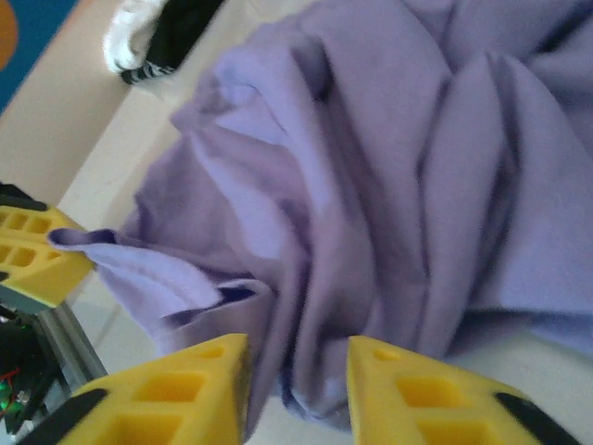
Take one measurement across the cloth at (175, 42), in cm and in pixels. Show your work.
Physical size ≈ 5.3 cm
Opposite edges: (156, 29), (189, 51)
Size in the image = sqrt((189 - 156)^2 + (51 - 29)^2) = 40 px
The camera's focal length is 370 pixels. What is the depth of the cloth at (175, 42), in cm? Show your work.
Distance from the camera = focal length * physical size / size in the image = 370 * 5.3 / 40 = 49.0 cm
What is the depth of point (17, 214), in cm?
20.6
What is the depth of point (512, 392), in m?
0.07
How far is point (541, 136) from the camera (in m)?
0.12
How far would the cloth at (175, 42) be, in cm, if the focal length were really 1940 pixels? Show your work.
Distance from the camera = focal length * physical size / size in the image = 1940 * 5.3 / 40 = 257.1 cm
